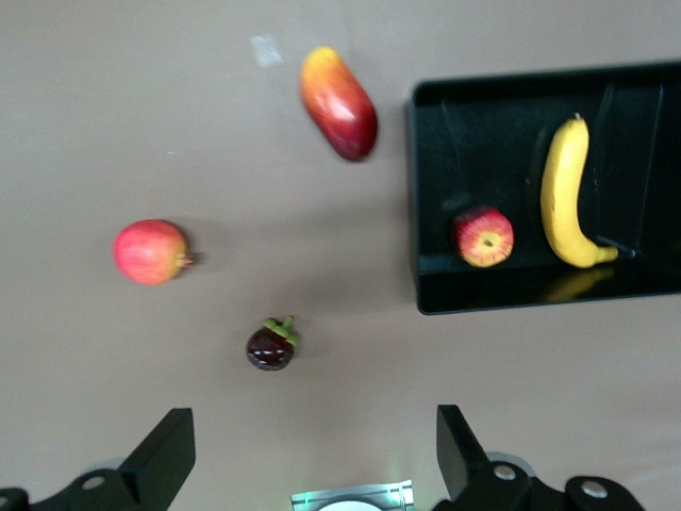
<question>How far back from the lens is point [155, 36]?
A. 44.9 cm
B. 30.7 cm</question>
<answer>A</answer>
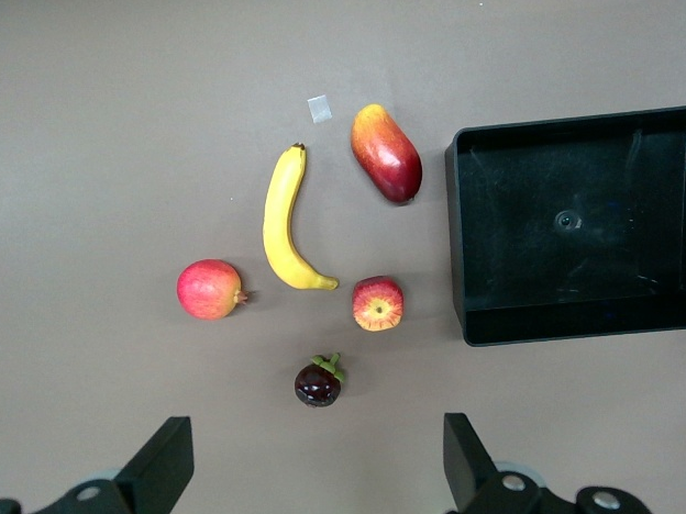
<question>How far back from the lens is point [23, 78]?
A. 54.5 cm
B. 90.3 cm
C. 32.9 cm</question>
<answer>A</answer>
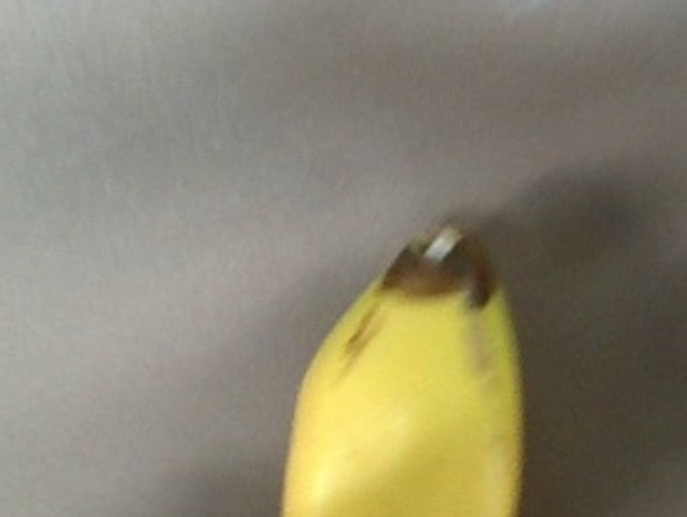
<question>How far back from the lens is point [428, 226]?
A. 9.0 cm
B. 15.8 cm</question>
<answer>B</answer>
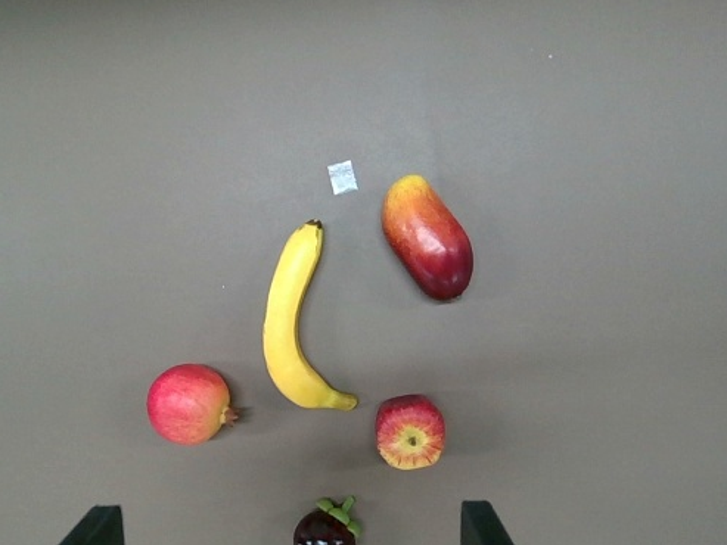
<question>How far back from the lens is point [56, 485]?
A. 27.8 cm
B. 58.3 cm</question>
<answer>B</answer>
